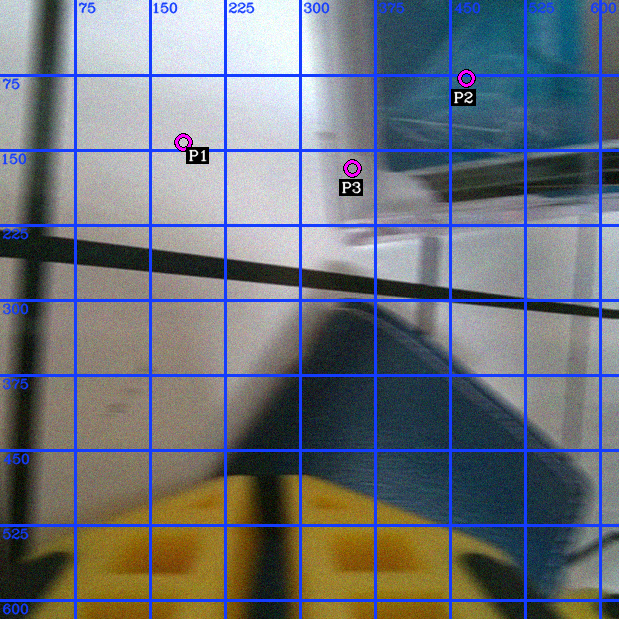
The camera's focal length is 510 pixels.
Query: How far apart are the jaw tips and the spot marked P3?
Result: 7.4 centimetres
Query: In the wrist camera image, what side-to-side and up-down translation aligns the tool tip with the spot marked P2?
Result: right 3.9 centimetres; up 6.9 centimetres
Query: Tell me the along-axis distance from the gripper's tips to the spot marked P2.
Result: 4.1 centimetres
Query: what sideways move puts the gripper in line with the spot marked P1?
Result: left 1.5 centimetres
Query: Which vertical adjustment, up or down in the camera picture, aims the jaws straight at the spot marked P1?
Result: up
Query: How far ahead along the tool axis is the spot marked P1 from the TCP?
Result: 2.7 centimetres
